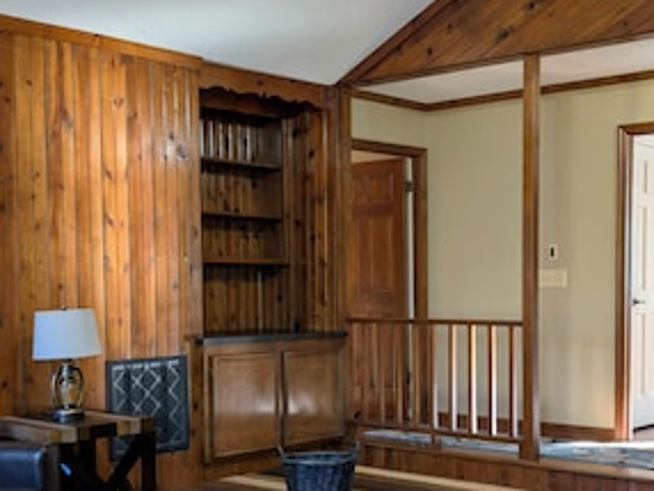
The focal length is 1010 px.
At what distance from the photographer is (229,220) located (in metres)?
6.88

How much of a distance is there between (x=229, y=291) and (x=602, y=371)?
266 cm

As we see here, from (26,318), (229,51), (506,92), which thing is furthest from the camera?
(506,92)

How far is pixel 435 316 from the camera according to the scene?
782 cm

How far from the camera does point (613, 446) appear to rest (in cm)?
656

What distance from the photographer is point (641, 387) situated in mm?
7056

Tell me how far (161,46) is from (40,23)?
2.50ft

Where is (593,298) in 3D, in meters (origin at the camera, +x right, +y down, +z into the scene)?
(1.88, 0.37, 7.03)

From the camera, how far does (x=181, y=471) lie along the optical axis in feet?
19.2

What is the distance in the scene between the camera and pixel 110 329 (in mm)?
5505

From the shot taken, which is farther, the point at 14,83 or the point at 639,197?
the point at 639,197

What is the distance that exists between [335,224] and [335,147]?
0.52 meters

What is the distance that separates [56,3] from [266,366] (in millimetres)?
2439

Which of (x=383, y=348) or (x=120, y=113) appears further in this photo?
(x=383, y=348)

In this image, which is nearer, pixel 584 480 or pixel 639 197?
pixel 584 480

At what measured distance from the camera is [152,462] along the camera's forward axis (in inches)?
199

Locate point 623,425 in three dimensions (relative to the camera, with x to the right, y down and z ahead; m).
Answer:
(2.06, 1.25, 6.84)

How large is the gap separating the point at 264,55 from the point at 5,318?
7.43ft

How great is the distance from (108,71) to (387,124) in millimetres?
2676

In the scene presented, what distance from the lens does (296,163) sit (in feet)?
23.0

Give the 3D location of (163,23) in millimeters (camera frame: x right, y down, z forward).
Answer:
(-863, -1167, 5532)

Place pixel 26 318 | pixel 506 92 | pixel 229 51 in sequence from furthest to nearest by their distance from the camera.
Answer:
pixel 506 92, pixel 229 51, pixel 26 318

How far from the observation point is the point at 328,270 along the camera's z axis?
6797 millimetres
